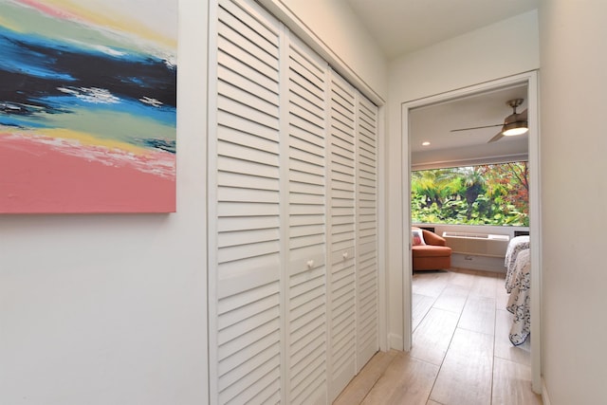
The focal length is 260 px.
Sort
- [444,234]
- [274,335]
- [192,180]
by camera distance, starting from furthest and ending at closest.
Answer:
[444,234] > [274,335] > [192,180]

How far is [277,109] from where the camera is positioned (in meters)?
1.22

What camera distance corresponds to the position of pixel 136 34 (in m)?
0.69

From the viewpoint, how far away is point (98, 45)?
2.07 feet

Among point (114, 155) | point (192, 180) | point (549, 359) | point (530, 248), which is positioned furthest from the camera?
point (530, 248)

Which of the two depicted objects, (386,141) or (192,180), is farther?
(386,141)

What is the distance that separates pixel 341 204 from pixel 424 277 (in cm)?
357

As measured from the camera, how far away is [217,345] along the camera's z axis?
934 millimetres

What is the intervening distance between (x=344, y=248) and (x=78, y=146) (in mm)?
1467

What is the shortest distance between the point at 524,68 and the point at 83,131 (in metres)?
2.46

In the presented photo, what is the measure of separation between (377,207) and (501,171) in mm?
4739

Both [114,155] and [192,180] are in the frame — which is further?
[192,180]

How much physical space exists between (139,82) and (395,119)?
2.04 meters

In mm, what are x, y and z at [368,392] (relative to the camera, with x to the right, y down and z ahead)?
(426, 1243, 1693)

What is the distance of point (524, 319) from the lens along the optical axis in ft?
7.29

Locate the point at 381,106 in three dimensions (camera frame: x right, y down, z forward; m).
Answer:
(0.68, -0.83, 2.23)

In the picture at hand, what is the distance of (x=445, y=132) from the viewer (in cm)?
425

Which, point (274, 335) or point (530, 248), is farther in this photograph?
point (530, 248)

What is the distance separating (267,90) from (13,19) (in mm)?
784

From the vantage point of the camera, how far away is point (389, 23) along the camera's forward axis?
6.08 ft

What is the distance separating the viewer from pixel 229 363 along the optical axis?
3.24 ft

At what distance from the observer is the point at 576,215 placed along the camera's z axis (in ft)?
3.26

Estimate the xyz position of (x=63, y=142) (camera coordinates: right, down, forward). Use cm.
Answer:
(-54, -13, 58)
